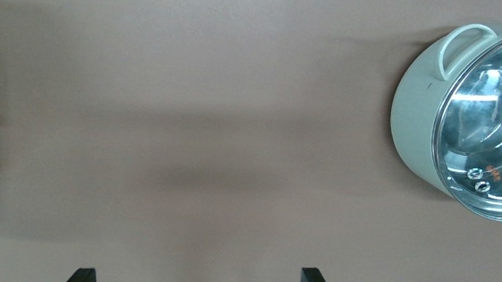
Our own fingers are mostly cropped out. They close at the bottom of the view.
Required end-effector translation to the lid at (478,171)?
Right 34.6 cm, then up 0.2 cm, then forward 28.6 cm
